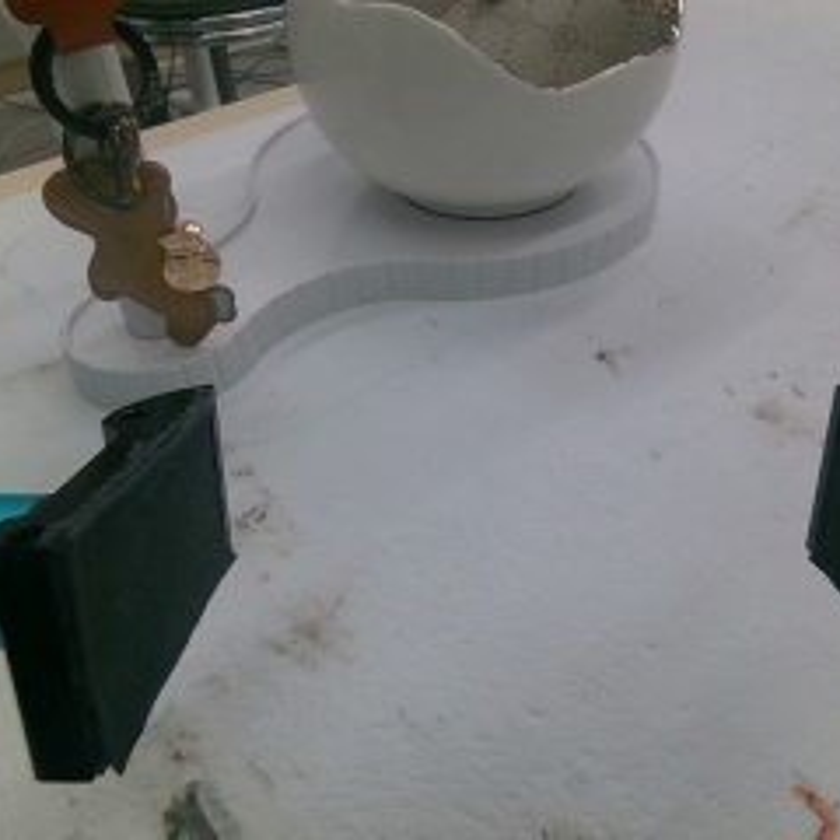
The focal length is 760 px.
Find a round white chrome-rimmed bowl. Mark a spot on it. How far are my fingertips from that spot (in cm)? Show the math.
Where the fingertips would meet: at (516, 470), depth ≈ 11.4 cm
Round white chrome-rimmed bowl: at (481, 96), depth ≈ 22.5 cm
Ahead = object depth - fingertip depth = 22.5 - 11.4 = 11.1 cm
Right of the fingertips ≈ -0.1 cm
Down from the fingertips ≈ -10.4 cm
Distance = sqrt(ahead^2 + right^2 + down^2) = sqrt(11.1^2 + (-0.1)^2 + (-10.4)^2) = 15.2 cm
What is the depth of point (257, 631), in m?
0.170
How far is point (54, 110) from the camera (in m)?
0.175
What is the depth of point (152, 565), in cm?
8.2
